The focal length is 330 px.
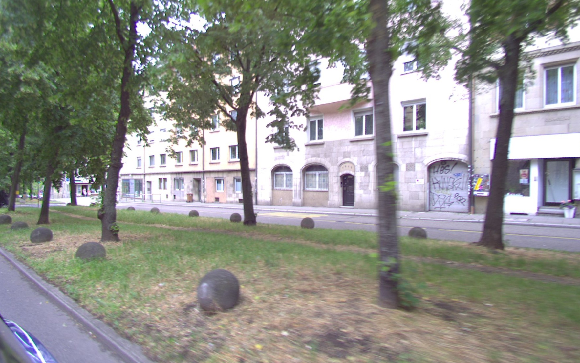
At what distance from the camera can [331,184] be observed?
2172 cm

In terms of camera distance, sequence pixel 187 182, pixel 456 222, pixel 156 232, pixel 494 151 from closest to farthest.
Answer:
pixel 156 232 → pixel 456 222 → pixel 494 151 → pixel 187 182

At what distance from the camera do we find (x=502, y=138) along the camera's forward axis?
15.1 meters

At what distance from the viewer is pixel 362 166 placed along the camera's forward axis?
20.1m

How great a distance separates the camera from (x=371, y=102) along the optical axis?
10.1 feet

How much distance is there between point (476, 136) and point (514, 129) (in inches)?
62.8

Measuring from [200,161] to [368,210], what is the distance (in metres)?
19.4

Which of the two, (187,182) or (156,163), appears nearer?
(187,182)

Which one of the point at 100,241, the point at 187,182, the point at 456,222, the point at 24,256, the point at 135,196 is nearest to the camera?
the point at 24,256

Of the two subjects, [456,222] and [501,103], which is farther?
[501,103]

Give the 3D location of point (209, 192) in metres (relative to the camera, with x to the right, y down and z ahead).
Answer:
(-7.75, 1.00, 31.73)

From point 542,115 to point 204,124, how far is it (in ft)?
47.3

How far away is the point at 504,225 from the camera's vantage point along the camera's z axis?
1249 cm

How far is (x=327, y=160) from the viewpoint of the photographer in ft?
71.9

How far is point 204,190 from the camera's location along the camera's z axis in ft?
106

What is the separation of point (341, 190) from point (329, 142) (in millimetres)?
3208

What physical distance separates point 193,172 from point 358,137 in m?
19.0

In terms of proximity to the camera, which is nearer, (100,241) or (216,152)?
(100,241)

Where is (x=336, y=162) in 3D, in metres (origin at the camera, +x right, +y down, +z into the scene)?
(3.09, -1.23, 21.45)

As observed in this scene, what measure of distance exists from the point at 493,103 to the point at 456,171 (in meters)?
3.57

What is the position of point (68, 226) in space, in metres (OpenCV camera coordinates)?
(-8.63, 1.70, 12.87)

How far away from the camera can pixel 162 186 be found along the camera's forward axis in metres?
38.8

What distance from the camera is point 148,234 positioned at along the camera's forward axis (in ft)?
31.8
